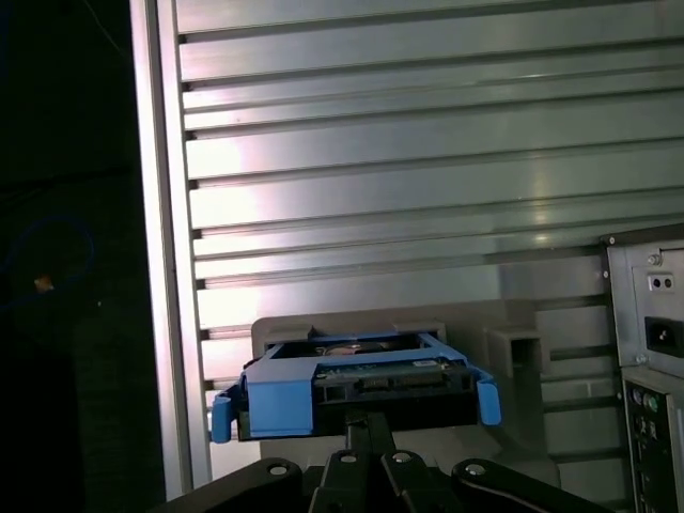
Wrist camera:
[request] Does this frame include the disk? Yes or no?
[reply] yes
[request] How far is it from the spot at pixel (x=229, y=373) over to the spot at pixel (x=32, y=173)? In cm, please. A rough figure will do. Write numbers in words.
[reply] one hundred seventeen centimetres
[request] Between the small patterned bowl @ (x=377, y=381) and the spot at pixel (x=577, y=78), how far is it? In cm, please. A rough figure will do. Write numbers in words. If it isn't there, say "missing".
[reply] missing
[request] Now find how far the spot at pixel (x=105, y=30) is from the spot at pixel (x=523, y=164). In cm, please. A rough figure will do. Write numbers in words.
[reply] one hundred twenty-nine centimetres
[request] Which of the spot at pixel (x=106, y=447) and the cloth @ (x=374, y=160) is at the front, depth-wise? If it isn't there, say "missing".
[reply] missing
